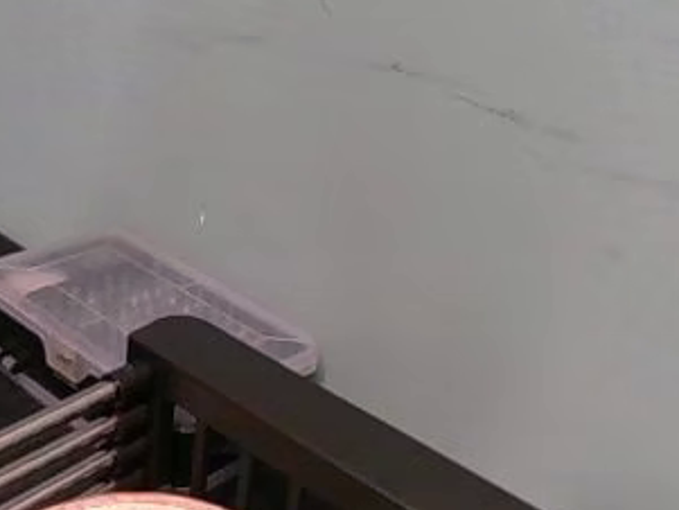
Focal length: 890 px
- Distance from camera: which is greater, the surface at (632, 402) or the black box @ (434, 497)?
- Probably the surface at (632, 402).
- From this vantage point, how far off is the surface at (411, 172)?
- Roughly 36.5 cm from the viewpoint.
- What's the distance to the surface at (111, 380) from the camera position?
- Looks like 31.5 cm.
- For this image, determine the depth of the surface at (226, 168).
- Looks like 43.3 cm.
